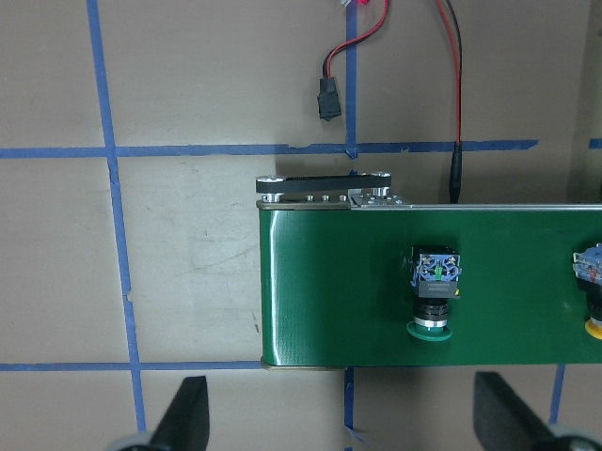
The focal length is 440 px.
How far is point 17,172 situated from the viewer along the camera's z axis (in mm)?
437

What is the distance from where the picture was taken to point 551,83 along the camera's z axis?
419mm

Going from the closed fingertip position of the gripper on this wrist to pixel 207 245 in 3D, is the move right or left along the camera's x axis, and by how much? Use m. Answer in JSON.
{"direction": "left", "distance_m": 0.113}

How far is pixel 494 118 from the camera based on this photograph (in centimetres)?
42.7

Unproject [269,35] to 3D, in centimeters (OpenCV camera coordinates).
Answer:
(-3.2, -18.0, 40.8)

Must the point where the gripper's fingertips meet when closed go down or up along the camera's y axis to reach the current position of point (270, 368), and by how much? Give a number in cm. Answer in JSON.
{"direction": "down", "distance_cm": 7.6}

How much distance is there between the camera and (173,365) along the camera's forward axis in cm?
48.9

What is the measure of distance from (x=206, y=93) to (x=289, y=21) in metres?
0.103

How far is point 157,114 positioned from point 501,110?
335 millimetres

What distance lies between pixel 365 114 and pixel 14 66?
1.109 ft

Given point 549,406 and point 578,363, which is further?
point 549,406

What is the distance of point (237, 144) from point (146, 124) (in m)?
0.091

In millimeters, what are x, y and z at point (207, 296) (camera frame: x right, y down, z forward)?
(-104, 75, 470)

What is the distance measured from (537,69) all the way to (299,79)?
0.228m

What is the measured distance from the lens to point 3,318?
0.476 metres

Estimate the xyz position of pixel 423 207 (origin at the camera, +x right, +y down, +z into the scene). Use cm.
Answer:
(10.4, -1.7, 37.6)

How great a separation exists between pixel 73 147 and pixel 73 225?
7.9 centimetres

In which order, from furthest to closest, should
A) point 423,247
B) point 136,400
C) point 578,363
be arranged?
point 136,400
point 578,363
point 423,247

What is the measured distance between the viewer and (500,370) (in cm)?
49.1

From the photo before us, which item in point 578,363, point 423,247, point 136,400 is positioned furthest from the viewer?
point 136,400

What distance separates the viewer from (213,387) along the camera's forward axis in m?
0.496

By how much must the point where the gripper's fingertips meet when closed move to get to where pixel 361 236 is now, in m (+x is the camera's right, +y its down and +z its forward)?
(0.038, -0.050, 0.217)

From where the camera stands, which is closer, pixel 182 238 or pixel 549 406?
pixel 182 238

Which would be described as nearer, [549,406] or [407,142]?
[407,142]

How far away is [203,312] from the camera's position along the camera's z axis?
47.4cm

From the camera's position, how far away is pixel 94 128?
1.402 feet

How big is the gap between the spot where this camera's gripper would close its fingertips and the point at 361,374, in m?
0.354
